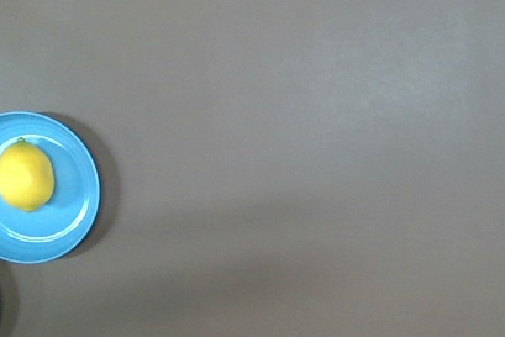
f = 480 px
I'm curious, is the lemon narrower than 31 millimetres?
no

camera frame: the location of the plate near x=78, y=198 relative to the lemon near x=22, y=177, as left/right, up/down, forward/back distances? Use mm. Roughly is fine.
41 millimetres right, 27 millimetres down, 55 millimetres forward

